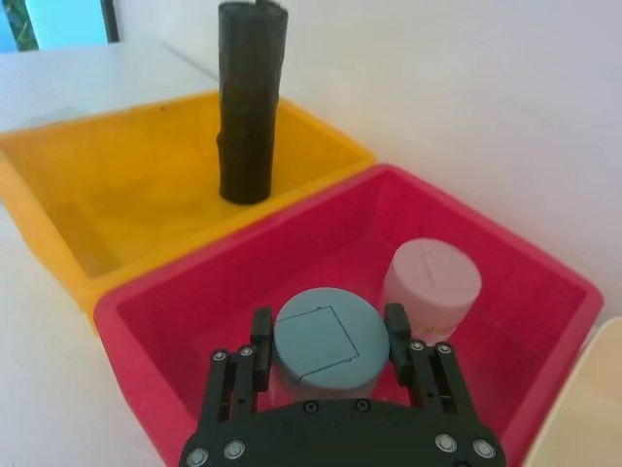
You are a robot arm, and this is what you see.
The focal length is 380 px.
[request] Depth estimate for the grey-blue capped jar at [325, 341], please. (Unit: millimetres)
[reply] 156 millimetres
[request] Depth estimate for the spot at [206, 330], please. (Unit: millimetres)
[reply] 246 millimetres
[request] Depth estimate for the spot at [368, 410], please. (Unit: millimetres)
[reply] 108 millimetres
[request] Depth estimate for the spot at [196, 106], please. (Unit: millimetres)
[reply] 352 millimetres
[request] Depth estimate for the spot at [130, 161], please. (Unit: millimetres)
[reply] 337 millimetres
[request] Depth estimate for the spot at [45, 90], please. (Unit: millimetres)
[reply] 449 millimetres
